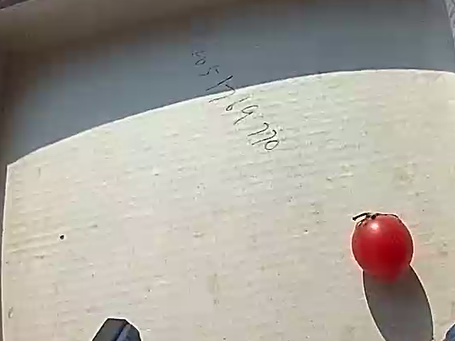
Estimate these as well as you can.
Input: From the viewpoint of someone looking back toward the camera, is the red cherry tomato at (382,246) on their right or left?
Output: Left
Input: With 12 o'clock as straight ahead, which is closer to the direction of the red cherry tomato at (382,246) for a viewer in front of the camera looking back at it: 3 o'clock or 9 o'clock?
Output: 9 o'clock
